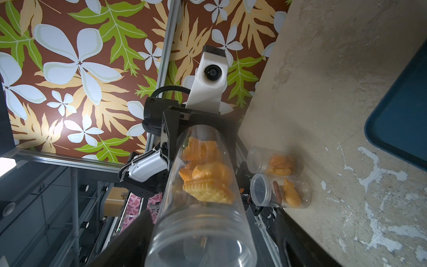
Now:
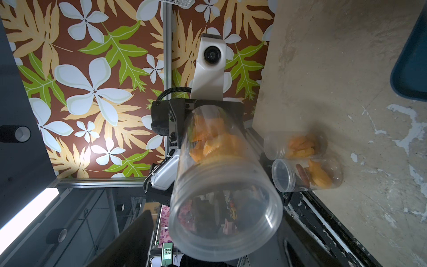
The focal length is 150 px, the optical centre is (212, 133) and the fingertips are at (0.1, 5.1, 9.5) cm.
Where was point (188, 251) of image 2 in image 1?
out of view
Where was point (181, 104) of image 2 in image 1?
[176, 117]
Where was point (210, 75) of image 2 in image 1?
[209, 93]
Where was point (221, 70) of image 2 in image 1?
[220, 88]
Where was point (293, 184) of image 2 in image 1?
[268, 200]
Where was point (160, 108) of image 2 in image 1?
[154, 106]
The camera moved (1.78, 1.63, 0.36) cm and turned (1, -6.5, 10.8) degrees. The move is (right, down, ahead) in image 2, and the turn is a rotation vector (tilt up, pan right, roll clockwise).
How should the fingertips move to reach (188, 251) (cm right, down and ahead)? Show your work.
Same point in image 1: out of view, so can't triangulate
Depth ≈ 8.3 cm
Right of the camera ≈ -1.3 cm
Down from the camera ≈ 6.1 cm
Offset = (right, down, depth) − fingertips = (-1.3, 6.1, 8.3) − (0.1, 5.1, 9.5) = (-1.4, 1.0, -1.2) cm
Would the fingertips close on that exact spot? yes
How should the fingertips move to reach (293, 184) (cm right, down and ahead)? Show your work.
Same point in image 1: (268, 200)
Lens distortion: small
With the camera's turn undone = (268, 200) rotated by (-1, 6.5, -10.8) degrees = (302, 193)
Disparity in x = 302 − 293 = 9 px, too small to triangulate
Depth ≈ 29.3 cm
Right of the camera ≈ 15.8 cm
Down from the camera ≈ 9.3 cm
Offset = (right, down, depth) − fingertips = (15.8, 9.3, 29.3) − (0.1, 5.1, 9.5) = (15.7, 4.2, 19.8) cm
Would the fingertips close on that exact spot? no
